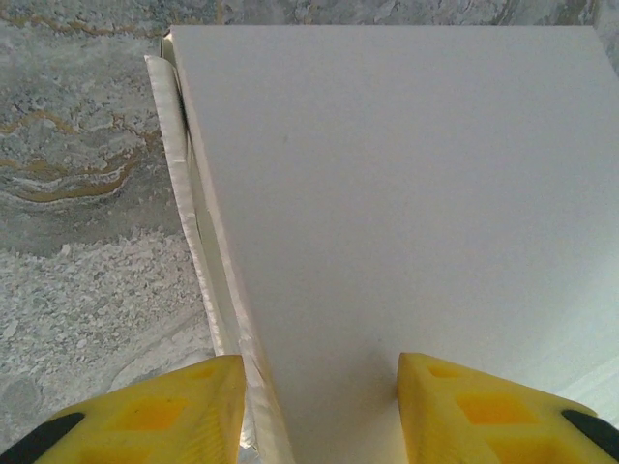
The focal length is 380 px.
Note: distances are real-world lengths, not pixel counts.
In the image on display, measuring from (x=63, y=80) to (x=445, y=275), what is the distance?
0.130 meters

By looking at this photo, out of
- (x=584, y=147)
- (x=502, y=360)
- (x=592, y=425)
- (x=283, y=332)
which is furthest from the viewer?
(x=584, y=147)

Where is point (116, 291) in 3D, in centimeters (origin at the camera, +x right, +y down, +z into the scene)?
(-6.9, 2.1, 13.2)

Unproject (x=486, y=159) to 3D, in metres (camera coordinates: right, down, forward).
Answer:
(0.058, -0.025, 0.127)

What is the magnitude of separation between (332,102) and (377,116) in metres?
0.015

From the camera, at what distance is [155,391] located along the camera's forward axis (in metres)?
0.072

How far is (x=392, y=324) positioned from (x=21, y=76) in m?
0.129

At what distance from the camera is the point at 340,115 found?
11.1 cm

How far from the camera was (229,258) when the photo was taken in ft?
0.297

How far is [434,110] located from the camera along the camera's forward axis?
0.408ft

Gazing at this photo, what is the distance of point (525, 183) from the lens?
0.131m

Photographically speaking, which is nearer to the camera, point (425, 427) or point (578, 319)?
point (425, 427)

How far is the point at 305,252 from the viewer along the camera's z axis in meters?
0.096

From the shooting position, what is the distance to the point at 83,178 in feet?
0.402

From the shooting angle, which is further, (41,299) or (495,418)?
(41,299)

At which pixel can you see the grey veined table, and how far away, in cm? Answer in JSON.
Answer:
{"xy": [77, 193], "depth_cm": 12.3}

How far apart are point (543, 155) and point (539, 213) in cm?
2.4

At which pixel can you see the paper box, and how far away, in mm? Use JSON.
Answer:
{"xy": [406, 193], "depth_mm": 111}

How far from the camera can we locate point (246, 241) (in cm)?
9.2
